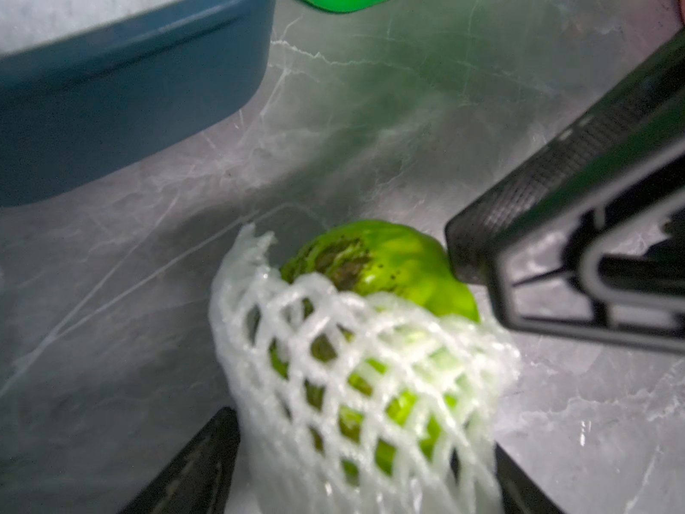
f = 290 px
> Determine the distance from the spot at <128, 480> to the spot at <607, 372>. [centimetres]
24.9 cm
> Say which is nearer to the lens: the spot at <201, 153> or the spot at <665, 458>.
The spot at <201, 153>
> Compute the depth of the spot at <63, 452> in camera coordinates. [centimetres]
10.2 cm
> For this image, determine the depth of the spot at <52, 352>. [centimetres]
10.6 cm
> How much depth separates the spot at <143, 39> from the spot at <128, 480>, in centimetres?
3.7 cm
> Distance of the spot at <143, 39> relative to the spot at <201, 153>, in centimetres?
6.6 cm
